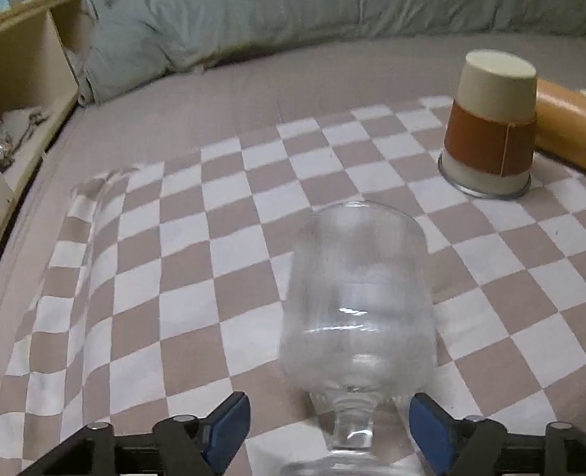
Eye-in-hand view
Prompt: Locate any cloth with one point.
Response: <182, 263>

